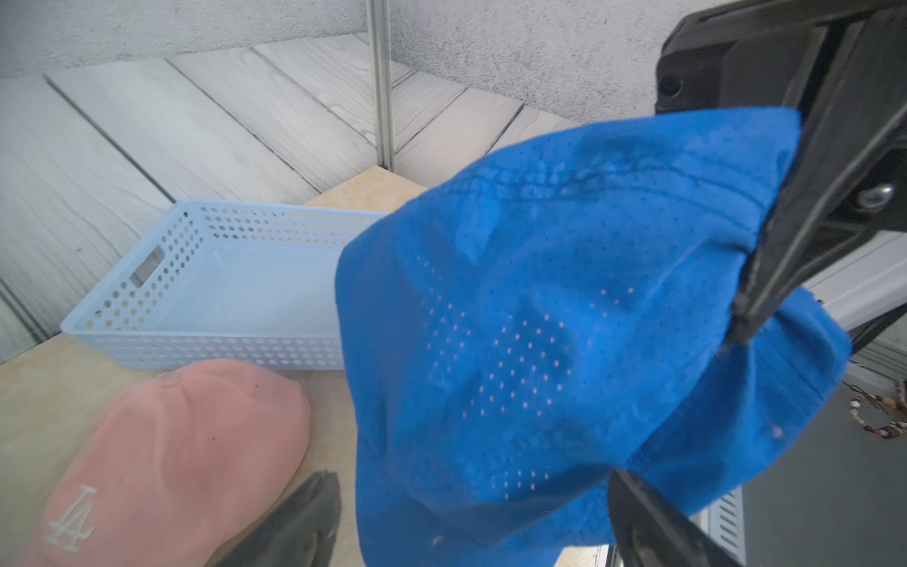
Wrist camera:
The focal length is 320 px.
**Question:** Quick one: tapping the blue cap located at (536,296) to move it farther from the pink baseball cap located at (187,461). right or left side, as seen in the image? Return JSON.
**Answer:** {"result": "left"}

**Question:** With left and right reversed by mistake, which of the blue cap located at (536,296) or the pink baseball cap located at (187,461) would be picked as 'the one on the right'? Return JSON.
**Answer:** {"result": "the pink baseball cap"}

